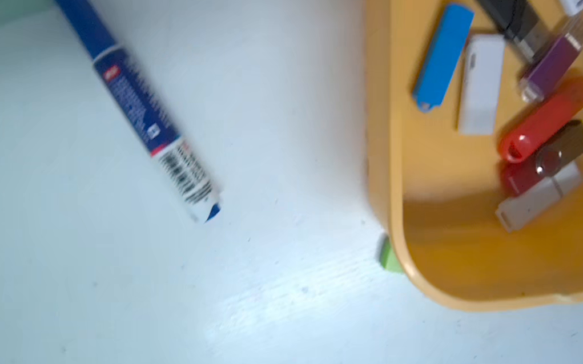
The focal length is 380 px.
Is pixel x=561, y=312 at less than 50 centimeters from the camera? -> yep
How far does pixel x=132, y=176 lie from the point of view of this shot? -> 21.5 centimeters
Would you say pixel x=270, y=286 or pixel x=128, y=130 is farther from the camera? -> pixel x=270, y=286
Along the viewing direction, how far away is pixel x=76, y=225? -> 21.6 centimeters
Find the depth of pixel x=278, y=178. -> 22.8 centimeters
Please tell me the depth of pixel x=236, y=0 as seen from the camera. -> 19.9 centimeters
